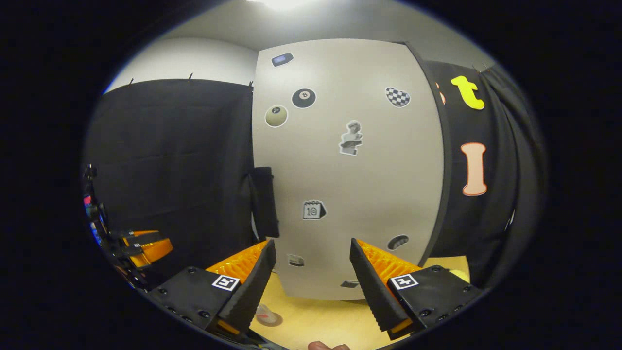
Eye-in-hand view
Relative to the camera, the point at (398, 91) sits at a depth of 21 cm.
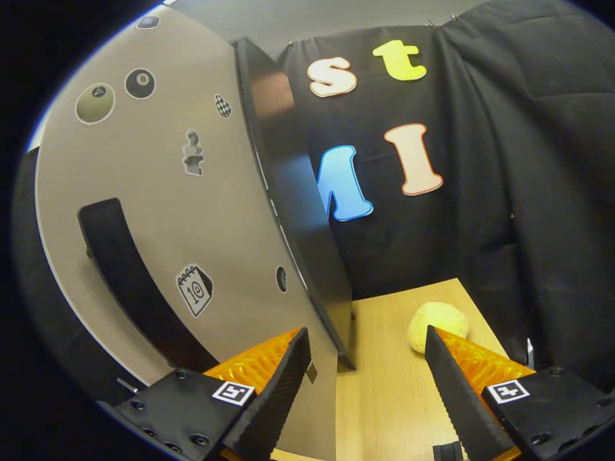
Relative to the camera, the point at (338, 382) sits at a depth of 52 cm.
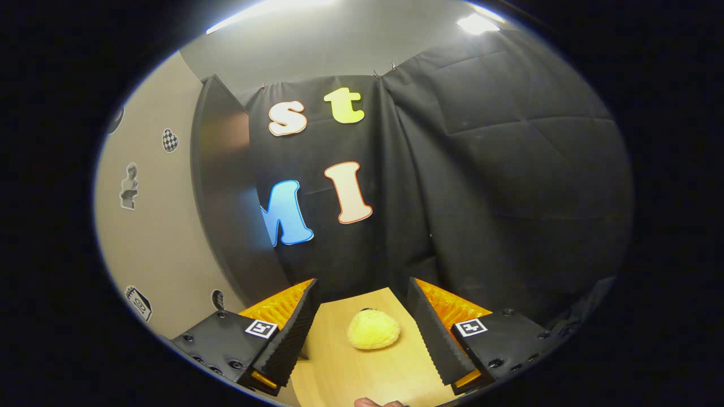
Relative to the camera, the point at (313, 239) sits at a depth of 75 cm.
